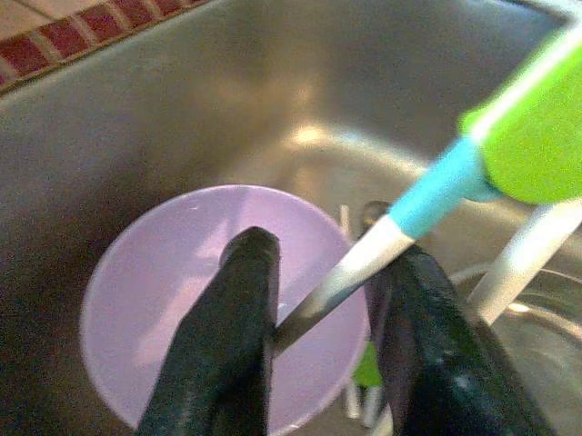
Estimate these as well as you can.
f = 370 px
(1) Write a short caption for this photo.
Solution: Dark gripper fingers hold a colorful-handled object above a sink with dishes in it.
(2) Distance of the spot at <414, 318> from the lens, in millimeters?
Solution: Approximately 66 millimetres
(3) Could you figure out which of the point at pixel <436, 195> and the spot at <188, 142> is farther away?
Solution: The spot at <188, 142>
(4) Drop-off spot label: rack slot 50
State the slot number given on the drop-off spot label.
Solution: The label gives rack slot 50.
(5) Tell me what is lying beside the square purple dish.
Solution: The purple dish is round, not square, and beside it are some utensil-like items, partly hidden by the gripper.
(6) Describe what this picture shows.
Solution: A gripper with dark fingers holds a white, blue and green utensil-like object over a metal sink containing a round light purple dish and some other items.
